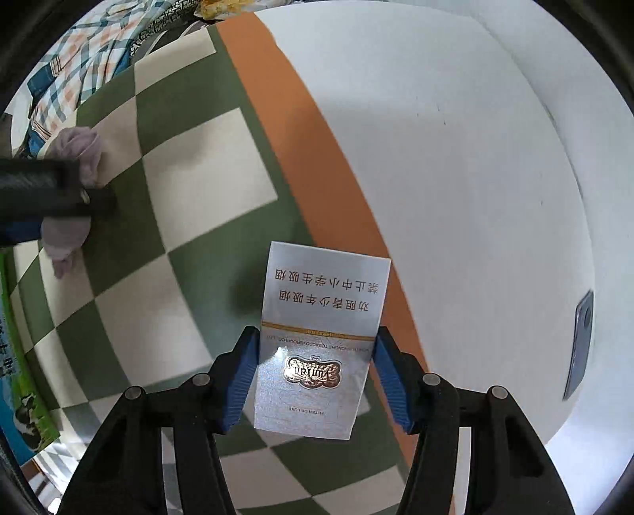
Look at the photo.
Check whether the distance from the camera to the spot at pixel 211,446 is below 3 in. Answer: yep
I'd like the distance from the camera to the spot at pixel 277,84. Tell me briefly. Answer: Looks like 6 in.
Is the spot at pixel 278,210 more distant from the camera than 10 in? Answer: nope
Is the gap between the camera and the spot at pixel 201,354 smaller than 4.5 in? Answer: nope
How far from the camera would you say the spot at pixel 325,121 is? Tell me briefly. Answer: Close to 6 in.
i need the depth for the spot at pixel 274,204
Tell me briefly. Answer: 6 in from the camera.
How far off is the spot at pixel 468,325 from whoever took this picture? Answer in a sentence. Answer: I'd say 7 in.
